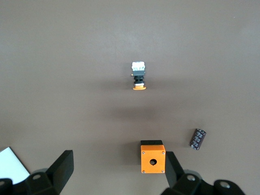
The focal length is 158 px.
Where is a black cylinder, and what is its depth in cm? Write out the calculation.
Location: (198, 139)
Endpoints: (192, 148), (201, 129)
Size in pixels = √((201 - 192)² + (148 - 129)²) = 21 px
True size ≈ 6.6 cm
Distance = focal length · true size / size in pixels = 158 · 6.6 / 21 = 49.7 cm
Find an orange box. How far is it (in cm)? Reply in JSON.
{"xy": [153, 162], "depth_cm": 47.9}
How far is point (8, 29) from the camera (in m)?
0.45
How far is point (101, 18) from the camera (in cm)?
43.4
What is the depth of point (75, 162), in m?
0.55
